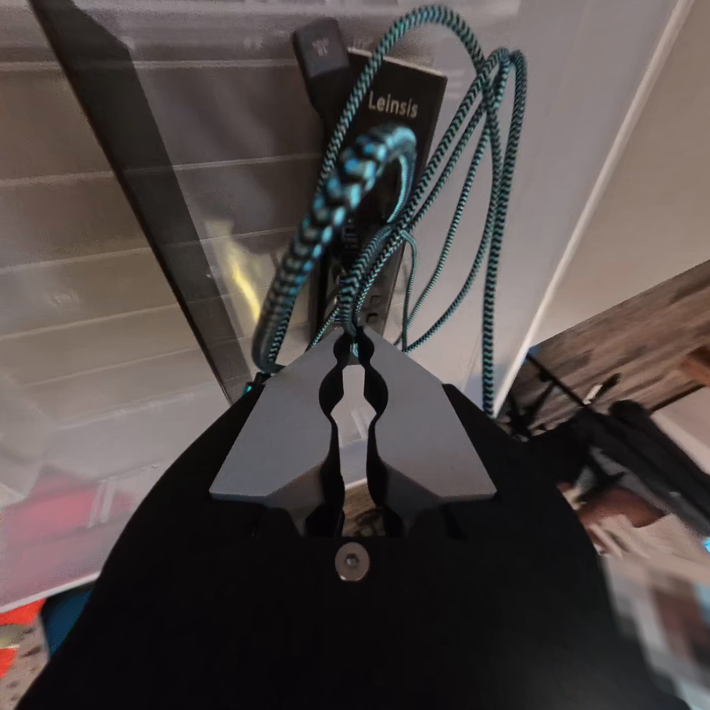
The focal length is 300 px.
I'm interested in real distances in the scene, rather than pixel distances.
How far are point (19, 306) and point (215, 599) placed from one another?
19.8 cm

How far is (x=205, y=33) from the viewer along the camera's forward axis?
11.8 cm

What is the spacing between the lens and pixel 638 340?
203.4 cm

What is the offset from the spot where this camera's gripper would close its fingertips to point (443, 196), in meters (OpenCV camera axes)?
(0.054, -0.083, 0.027)

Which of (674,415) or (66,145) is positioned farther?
(674,415)

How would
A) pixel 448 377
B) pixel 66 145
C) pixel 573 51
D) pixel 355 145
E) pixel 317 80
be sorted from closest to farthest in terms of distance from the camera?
pixel 355 145 → pixel 317 80 → pixel 66 145 → pixel 573 51 → pixel 448 377

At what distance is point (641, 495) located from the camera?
125.6 centimetres

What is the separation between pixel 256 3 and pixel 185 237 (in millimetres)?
100

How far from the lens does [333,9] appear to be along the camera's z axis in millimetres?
125

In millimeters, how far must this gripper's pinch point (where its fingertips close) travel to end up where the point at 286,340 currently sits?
85

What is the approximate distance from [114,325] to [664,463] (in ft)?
5.904

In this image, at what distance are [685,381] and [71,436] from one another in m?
4.392

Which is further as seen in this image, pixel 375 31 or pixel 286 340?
pixel 286 340

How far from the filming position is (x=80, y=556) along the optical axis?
162 millimetres

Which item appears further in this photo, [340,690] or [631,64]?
[631,64]

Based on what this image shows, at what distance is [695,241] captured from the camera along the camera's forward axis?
1.020ft

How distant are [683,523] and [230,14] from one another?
1837mm

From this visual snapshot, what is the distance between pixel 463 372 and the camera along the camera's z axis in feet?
1.062

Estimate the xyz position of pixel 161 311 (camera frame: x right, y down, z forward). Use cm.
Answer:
(-11.7, -2.7, 18.0)

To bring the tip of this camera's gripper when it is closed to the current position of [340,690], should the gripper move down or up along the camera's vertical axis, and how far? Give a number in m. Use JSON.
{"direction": "down", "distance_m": 0.056}

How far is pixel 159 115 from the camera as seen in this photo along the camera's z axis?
0.127 meters

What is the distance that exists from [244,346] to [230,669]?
192 mm

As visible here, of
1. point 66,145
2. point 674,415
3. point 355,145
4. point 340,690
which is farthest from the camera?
point 674,415

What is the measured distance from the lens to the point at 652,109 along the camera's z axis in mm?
200

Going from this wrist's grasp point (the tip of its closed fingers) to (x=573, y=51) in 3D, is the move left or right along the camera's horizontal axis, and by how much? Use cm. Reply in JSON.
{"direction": "right", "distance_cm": 12.0}

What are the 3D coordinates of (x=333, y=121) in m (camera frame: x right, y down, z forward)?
(-0.008, -0.082, 0.105)

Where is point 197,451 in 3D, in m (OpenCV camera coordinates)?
(-0.039, 0.024, 0.075)
